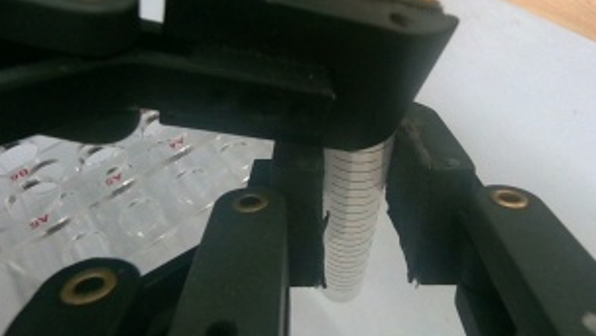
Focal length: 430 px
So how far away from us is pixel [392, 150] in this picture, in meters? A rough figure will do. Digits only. 0.09
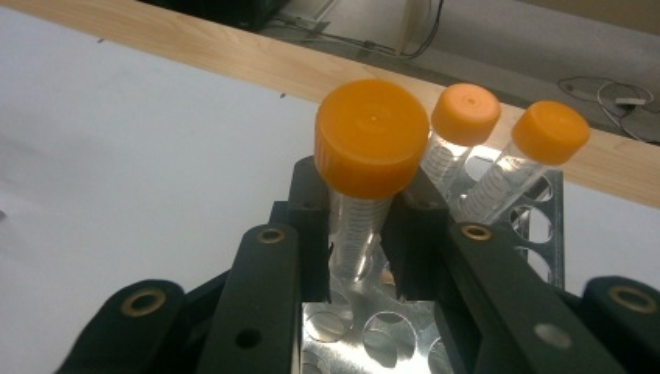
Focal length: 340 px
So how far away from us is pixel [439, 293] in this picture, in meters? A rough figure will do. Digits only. 0.08
